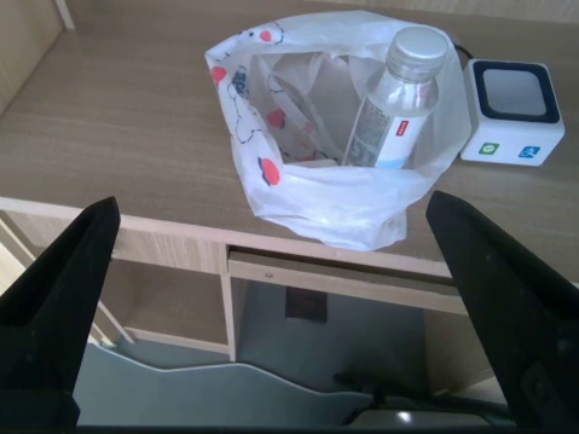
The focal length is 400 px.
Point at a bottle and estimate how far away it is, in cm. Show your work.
Location: (399, 100)
Endpoints: (378, 167), (423, 26)
Apparent size = √((423 - 378)² + (167 - 26)²) = 148 px
Physical size ≈ 11.5 cm
Depth = focal length × physical size / apparent size = 400 × 11.5 / 148 = 31.1 cm
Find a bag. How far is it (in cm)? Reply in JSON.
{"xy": [291, 68], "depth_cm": 54.6}
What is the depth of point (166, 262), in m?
0.56
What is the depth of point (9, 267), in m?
0.66
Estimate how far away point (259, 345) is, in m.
1.07
